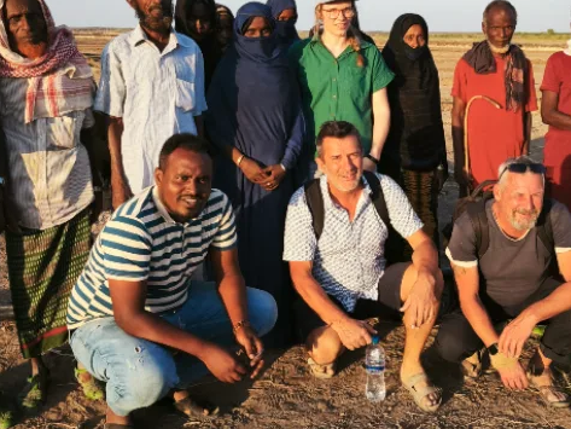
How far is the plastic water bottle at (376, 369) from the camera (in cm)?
429.7
